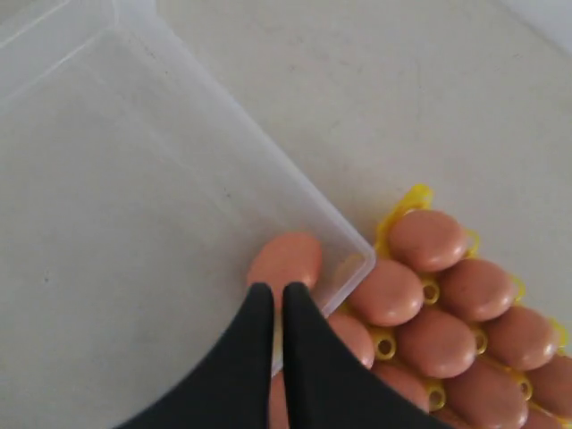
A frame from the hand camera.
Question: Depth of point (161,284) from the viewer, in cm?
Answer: 30 cm

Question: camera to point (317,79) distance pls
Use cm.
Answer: 34 cm

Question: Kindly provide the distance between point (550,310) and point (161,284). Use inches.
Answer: 12 in

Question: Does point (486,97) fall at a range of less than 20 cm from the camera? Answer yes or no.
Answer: no

